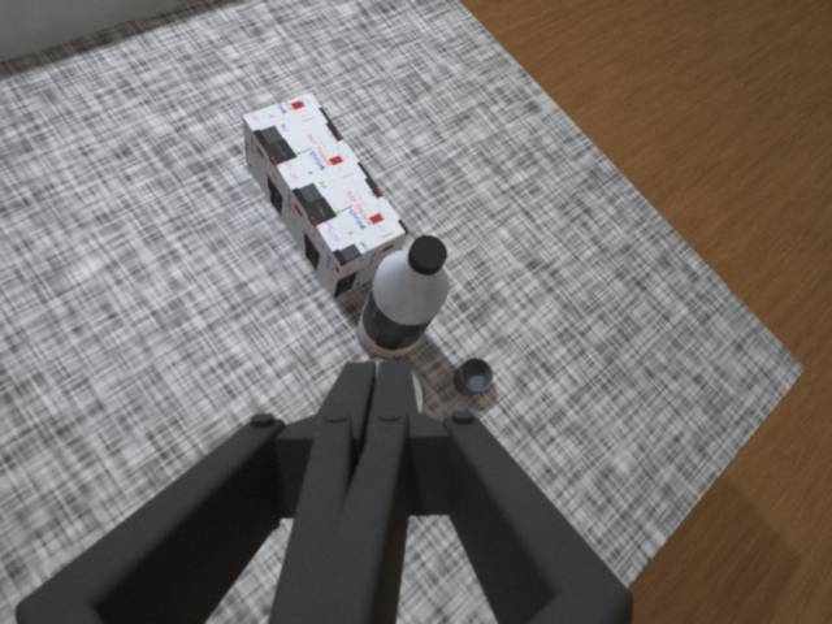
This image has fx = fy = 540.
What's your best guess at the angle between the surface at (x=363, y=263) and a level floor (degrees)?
90
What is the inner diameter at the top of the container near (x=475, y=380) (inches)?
1.4
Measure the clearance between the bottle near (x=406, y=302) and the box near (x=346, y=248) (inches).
1.2
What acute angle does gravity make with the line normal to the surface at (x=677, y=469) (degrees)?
0
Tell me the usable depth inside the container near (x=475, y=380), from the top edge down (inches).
1.0
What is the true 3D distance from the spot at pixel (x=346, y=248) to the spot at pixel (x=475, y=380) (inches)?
8.1
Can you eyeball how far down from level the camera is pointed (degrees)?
64
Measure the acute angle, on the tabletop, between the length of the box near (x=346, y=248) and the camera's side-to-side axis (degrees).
56
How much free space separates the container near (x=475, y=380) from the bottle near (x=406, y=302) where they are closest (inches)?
2.1
